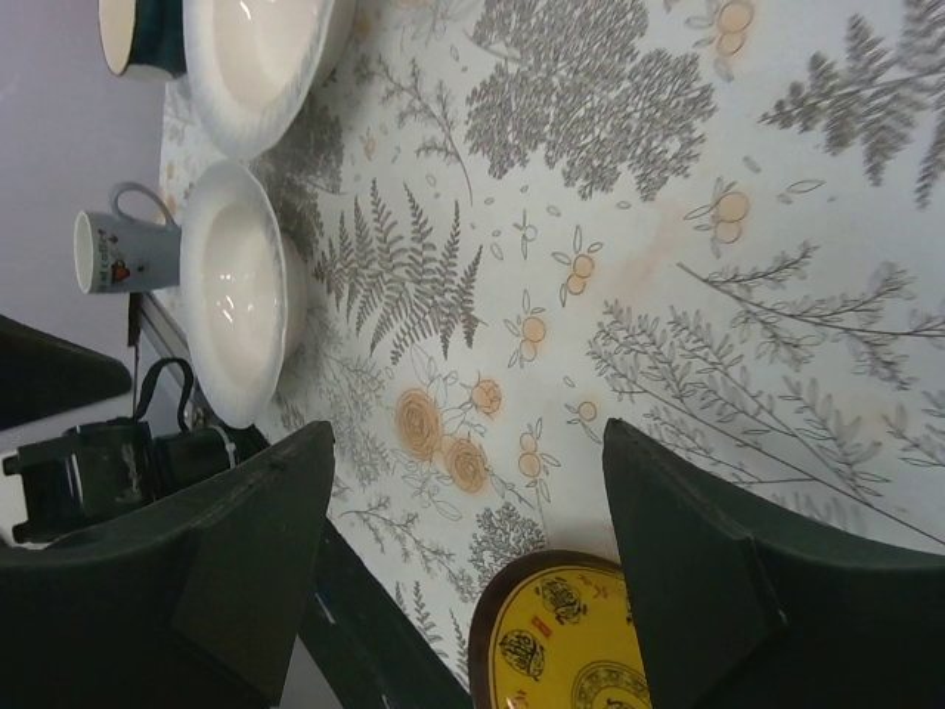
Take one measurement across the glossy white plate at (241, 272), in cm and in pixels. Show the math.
Actual span ≈ 17.2 cm
Edges: (242, 167), (242, 427)
Apparent span = 427 - 167 = 260 px
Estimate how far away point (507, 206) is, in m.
0.258
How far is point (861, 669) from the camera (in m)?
0.056
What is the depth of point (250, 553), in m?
0.095
